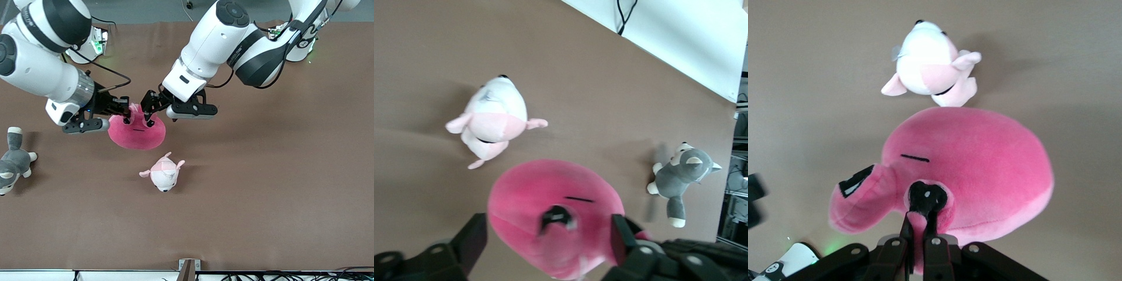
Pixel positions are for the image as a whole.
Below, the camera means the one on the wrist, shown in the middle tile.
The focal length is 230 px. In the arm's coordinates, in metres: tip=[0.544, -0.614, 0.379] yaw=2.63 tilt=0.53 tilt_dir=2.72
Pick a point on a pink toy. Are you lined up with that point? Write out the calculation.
Pink toy: pixel (549, 193)
Going straight down, the gripper lands at: (548, 228)
Offset right in the image: about 0.005 m
Offset up in the image: about 0.024 m
Image right, in the arm's axes = (cos(yaw), sin(yaw)) = (cos(2.63), sin(2.63)) = (-0.872, 0.490)
Image up, in the arm's axes = (-sin(yaw), cos(yaw)) = (-0.490, -0.872)
Move = offset right * image right + offset up * image up = 0.005 * (-0.872, 0.490) + 0.024 * (-0.490, -0.872) = (-0.016, -0.018) m
New position = tip + move = (0.544, -0.614) + (-0.016, -0.018) = (0.528, -0.632) m
Length of the move = sqrt((-0.016)^2 + (-0.018)^2) = 0.024 m
Lined up (within 0.02 m)? 0.024 >= 0.02, so no
